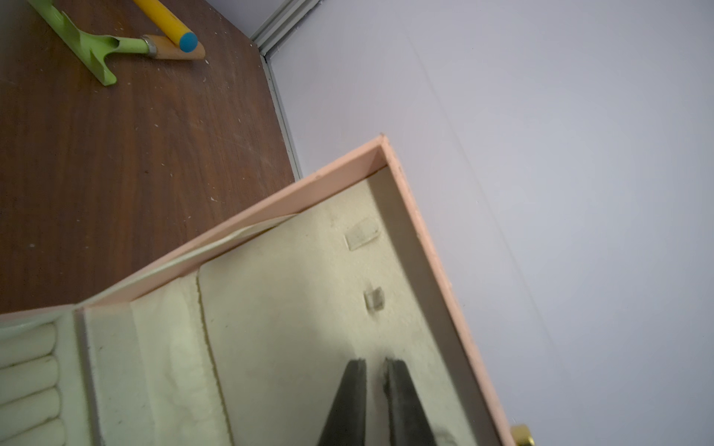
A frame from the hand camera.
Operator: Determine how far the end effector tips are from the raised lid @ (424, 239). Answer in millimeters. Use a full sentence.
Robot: The distance from the fingertips to the raised lid @ (424, 239) is 50 mm.
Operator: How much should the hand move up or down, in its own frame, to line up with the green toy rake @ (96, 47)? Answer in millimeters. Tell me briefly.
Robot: It's 125 mm up.
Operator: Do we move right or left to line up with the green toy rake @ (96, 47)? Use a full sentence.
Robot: Measured against the claw, the green toy rake @ (96, 47) lies left.
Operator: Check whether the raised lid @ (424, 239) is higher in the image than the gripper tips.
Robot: Yes.
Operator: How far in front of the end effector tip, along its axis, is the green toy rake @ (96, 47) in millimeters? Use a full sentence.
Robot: Depth-wise, along the approach, the green toy rake @ (96, 47) lies in front of the fingers by 238 mm.
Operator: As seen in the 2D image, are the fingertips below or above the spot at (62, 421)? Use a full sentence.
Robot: In the 2D image, the fingertips are above the spot at (62, 421).
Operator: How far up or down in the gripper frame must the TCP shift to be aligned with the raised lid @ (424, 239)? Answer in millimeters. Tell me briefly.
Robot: You'd move 42 mm up.
